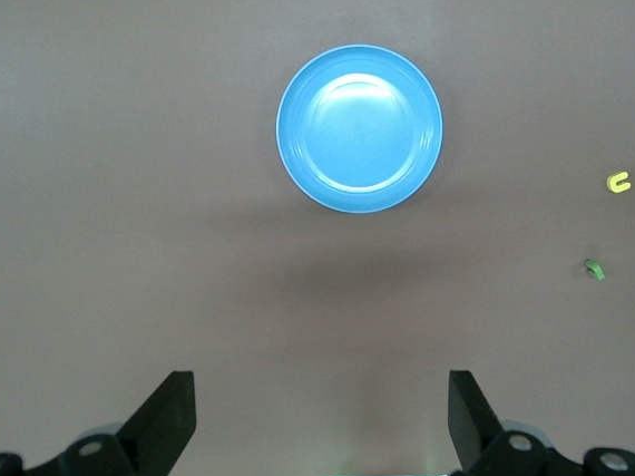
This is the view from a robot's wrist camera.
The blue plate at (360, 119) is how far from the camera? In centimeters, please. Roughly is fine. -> 53 centimeters
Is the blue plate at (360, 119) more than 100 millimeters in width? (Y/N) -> Y
